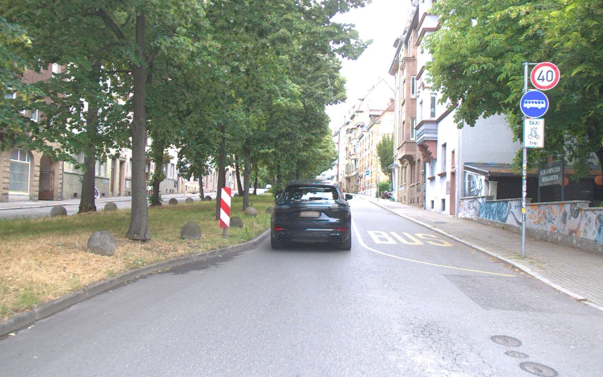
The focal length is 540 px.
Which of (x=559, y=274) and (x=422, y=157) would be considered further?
(x=422, y=157)

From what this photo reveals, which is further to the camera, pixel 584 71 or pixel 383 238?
pixel 383 238

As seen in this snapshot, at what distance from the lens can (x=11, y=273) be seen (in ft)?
24.4

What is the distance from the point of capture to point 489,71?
1536 centimetres

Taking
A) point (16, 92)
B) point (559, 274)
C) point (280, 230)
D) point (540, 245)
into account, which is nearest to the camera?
point (16, 92)

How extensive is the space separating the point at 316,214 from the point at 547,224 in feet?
27.0

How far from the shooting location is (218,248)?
1215 cm

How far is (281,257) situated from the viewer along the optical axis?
11768 millimetres

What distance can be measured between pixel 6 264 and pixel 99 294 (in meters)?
1.53

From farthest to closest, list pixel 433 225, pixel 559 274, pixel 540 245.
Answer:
pixel 433 225 → pixel 540 245 → pixel 559 274

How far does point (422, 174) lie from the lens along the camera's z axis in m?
39.5

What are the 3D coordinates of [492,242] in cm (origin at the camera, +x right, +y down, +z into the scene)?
(532, 142, 1520)

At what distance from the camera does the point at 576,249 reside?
13673 millimetres

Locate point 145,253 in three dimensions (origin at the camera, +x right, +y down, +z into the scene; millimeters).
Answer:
(-2972, 1172, 10345)

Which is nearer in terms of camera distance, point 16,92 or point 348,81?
point 16,92

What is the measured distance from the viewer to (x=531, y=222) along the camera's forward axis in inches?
698

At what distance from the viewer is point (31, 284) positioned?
6909 mm

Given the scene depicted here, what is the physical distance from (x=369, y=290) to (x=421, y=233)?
35.4ft

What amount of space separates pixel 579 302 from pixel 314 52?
7.33 meters

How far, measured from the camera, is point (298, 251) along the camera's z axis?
41.9 ft

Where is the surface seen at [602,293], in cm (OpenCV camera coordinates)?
(470, 156, 852)

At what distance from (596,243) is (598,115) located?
291 centimetres

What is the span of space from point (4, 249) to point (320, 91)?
17.0 metres
